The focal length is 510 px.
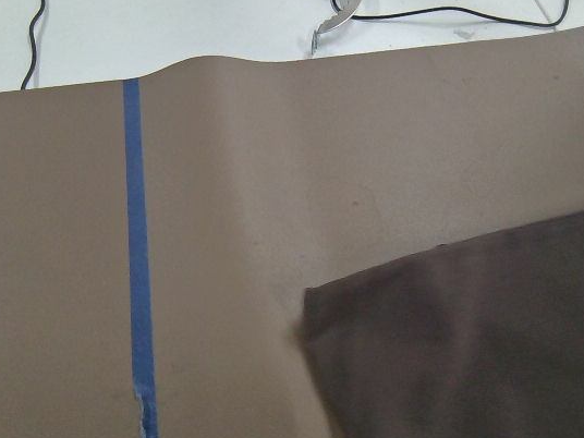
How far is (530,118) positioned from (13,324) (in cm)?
32.1

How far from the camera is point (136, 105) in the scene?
1.050ft

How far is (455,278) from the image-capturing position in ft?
0.874

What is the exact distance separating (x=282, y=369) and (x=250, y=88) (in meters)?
0.182

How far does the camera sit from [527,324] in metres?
0.254

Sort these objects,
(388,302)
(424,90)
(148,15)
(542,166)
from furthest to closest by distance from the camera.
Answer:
(148,15), (424,90), (542,166), (388,302)

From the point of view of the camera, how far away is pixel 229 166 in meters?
0.298

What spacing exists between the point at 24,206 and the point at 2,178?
0.084 feet

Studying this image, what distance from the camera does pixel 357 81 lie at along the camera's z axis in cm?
33.8

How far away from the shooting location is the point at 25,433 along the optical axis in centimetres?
22.0

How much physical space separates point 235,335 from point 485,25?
44.9 cm

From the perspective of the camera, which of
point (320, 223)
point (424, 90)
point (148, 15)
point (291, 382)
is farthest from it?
point (148, 15)

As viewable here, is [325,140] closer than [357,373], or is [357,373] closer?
[357,373]

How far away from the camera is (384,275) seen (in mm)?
266

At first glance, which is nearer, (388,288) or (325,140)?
(388,288)

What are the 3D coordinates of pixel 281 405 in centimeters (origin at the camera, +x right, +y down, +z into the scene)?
(-0.5, 8.6, 23.0)

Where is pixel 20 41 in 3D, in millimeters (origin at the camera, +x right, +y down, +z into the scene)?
(-263, -171, 493)

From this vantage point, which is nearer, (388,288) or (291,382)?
(291,382)

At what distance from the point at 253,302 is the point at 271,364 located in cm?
3.3

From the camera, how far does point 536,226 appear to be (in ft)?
0.934

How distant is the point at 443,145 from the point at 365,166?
52mm

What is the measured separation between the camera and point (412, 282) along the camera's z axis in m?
0.264

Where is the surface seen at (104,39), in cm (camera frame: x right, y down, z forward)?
(-18.4, -17.5, 50.0)
